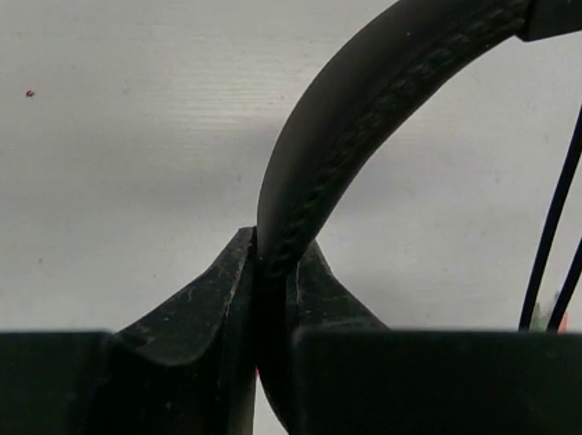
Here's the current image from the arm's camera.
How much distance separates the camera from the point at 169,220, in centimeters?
Depth: 34.6 centimeters.
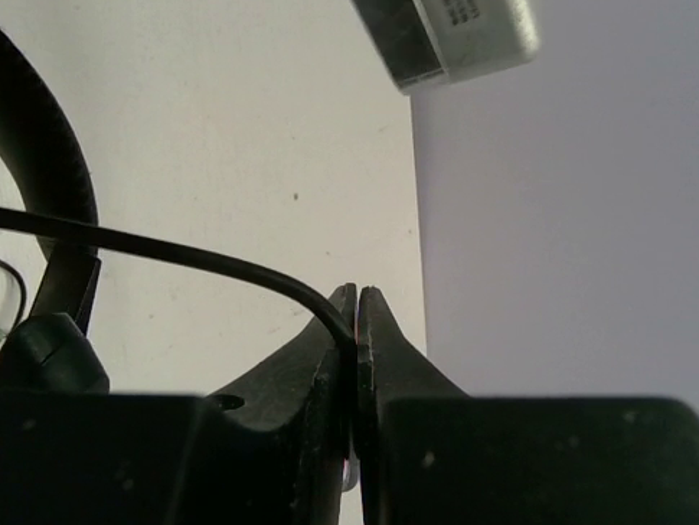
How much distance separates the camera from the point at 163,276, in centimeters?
Depth: 44.0 centimeters.
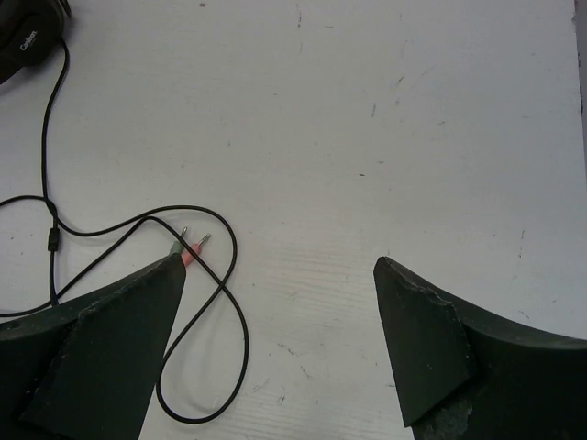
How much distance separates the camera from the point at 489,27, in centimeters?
Depth: 36.0 centimeters.
